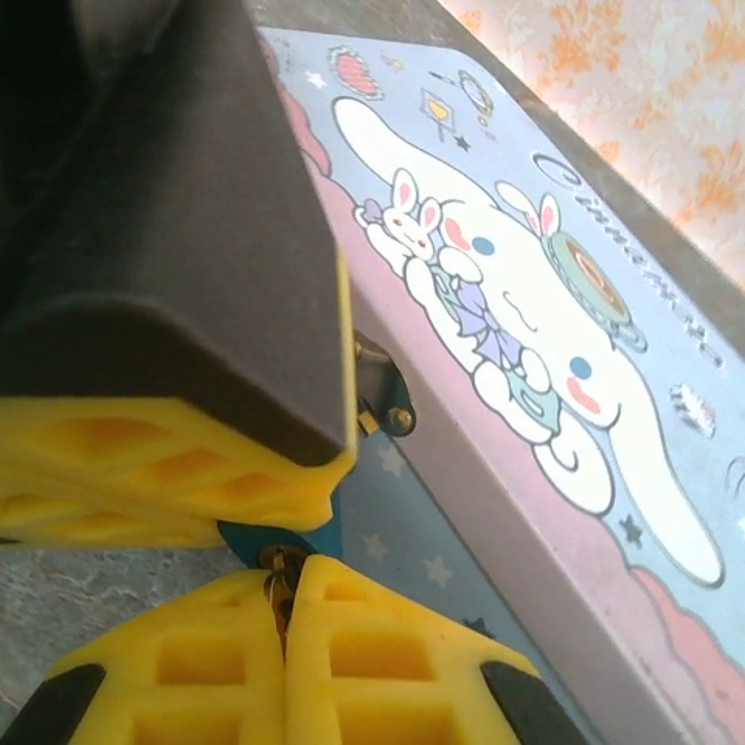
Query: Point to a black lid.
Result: can't see any black lid
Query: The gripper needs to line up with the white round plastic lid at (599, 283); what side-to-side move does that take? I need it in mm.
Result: no white round plastic lid in view
Query: In the gripper's own coordinates, how far up or down is the lid at (531, 356) from its approach axis? I need it in mm.
Result: 17 mm up
